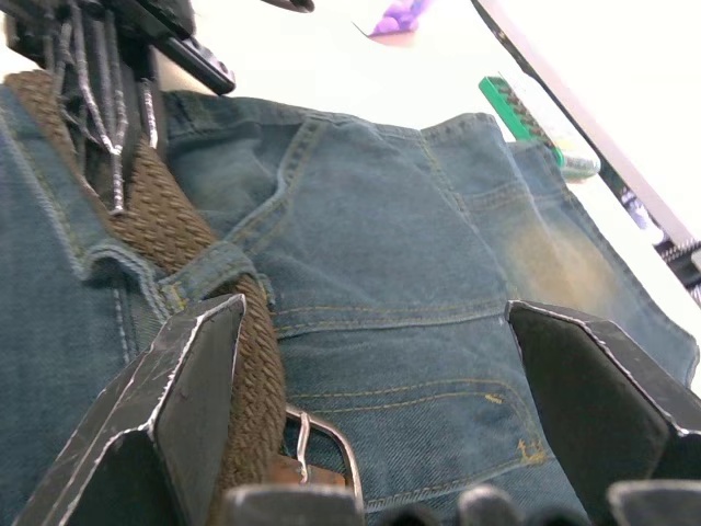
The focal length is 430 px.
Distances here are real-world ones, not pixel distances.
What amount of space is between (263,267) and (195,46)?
10.3 centimetres

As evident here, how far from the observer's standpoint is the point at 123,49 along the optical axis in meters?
0.16

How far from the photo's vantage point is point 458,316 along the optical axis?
23.9cm

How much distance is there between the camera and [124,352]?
0.13m

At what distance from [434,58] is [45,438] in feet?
1.58

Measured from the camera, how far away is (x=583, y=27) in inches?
24.61

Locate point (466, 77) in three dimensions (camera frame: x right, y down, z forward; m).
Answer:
(0.130, -0.215, 0.489)

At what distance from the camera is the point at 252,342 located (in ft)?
0.45

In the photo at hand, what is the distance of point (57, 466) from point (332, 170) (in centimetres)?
21.8

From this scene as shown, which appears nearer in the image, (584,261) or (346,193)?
(346,193)

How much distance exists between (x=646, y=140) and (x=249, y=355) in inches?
25.51

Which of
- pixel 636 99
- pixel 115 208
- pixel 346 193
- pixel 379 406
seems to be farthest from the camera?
pixel 636 99

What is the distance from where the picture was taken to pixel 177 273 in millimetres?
135

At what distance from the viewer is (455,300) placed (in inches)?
9.66

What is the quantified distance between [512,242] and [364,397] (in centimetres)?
18.7

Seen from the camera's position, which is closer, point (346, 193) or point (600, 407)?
point (600, 407)

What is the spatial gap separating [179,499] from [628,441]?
69mm

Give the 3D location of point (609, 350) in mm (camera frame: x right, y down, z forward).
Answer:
(43, 14, 72)

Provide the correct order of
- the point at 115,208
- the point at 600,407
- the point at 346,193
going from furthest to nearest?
the point at 346,193 → the point at 115,208 → the point at 600,407

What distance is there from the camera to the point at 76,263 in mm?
140

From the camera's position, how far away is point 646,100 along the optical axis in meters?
0.58

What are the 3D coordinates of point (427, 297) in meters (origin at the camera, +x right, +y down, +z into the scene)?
(0.041, 0.018, 0.235)
